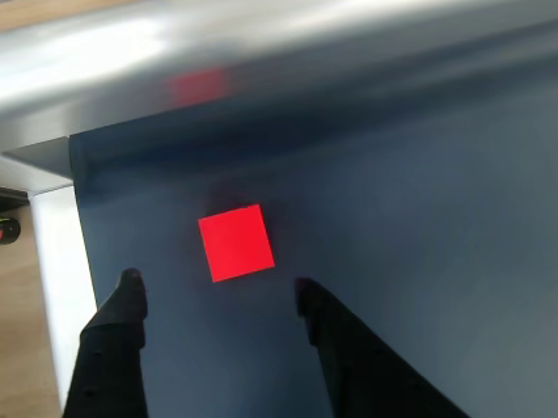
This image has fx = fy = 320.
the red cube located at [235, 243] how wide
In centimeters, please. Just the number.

3.1

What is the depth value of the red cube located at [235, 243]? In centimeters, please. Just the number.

15.1

